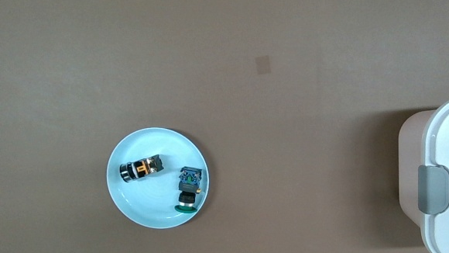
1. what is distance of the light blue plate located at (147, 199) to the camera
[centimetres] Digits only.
55.6
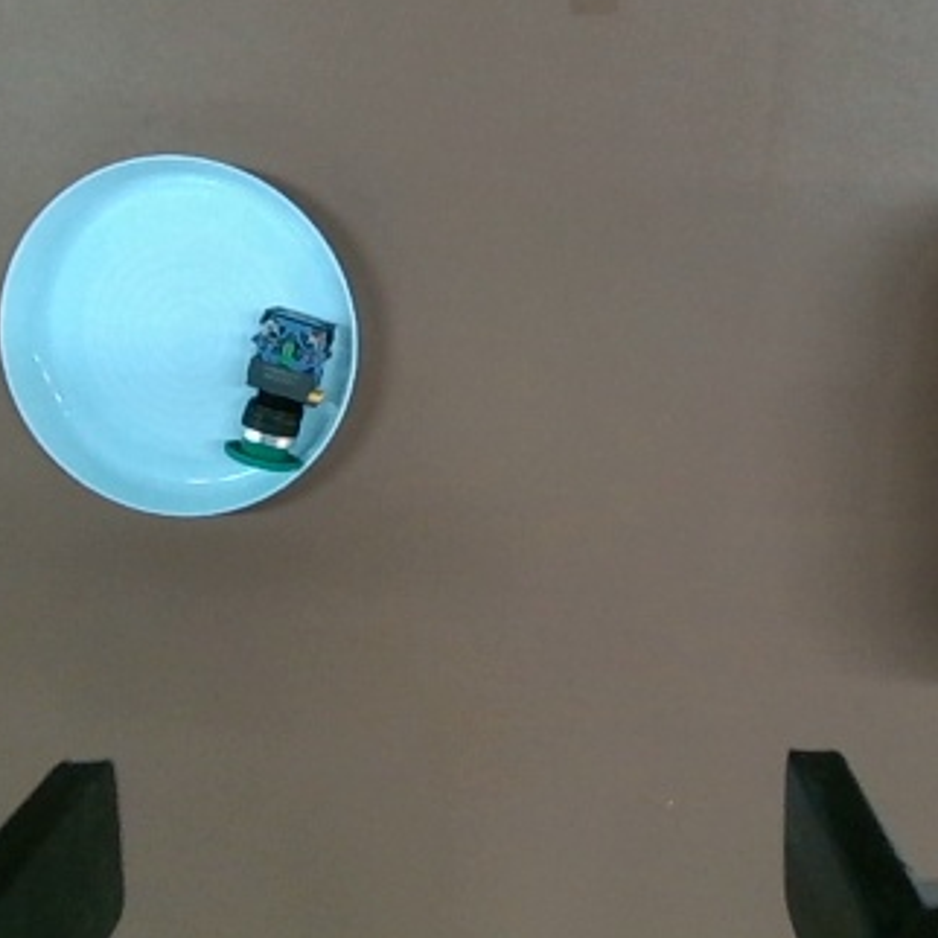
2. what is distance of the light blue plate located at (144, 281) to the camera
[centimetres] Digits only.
58.2
